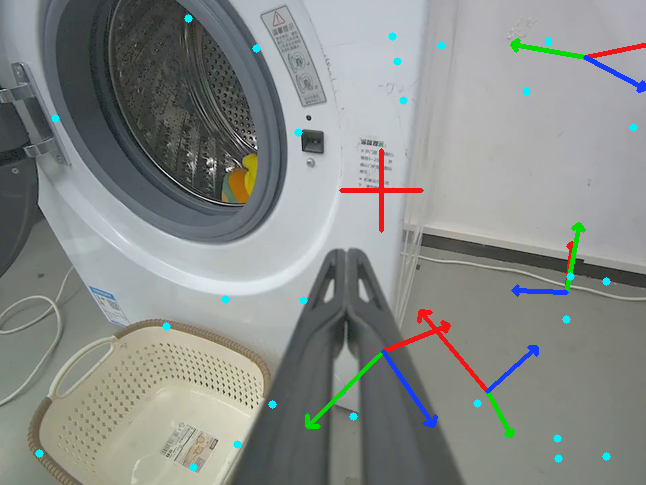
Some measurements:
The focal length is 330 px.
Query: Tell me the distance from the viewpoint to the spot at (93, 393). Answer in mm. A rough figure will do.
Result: Relative to the camera, the spot at (93, 393) sits at a depth of 530 mm.
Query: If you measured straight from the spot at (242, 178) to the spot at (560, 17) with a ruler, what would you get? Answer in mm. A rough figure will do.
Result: The spot at (242, 178) and the spot at (560, 17) are 647 mm apart.
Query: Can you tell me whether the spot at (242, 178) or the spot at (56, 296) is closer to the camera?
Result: In the depth comparison of the spot at (242, 178) and the spot at (56, 296), the closer one is the spot at (242, 178).
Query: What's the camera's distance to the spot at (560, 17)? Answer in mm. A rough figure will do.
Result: In this image, the depth of the spot at (560, 17) is roughly 556 mm.
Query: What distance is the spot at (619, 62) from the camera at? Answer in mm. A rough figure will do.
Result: Seen from the camera, the spot at (619, 62) lies at a depth of 556 mm.
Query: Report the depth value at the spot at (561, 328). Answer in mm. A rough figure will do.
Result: In camera coordinates, the spot at (561, 328) has a depth of 689 mm.
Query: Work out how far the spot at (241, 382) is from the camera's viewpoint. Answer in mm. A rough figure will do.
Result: Looking through the camera, the spot at (241, 382) is about 558 mm away.
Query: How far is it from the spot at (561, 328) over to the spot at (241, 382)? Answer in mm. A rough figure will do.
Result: The real-world distance between the spot at (561, 328) and the spot at (241, 382) is approximately 671 mm.
